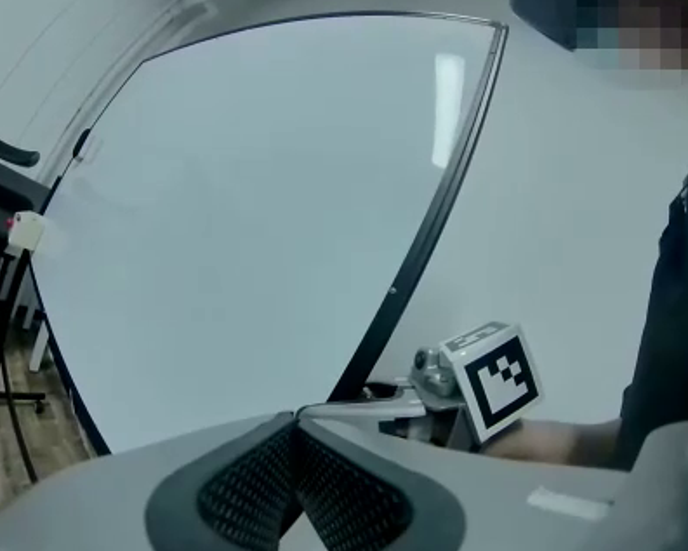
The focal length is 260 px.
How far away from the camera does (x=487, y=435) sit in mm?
167

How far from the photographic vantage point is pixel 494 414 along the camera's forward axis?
171mm

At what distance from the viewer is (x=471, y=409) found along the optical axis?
0.172 m

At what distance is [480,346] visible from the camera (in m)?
0.181

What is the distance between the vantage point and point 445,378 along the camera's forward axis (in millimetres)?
202

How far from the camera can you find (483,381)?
0.580 feet

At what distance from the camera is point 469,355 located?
180mm

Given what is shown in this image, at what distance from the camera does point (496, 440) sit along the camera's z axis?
182 millimetres

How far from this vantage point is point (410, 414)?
7.35 inches
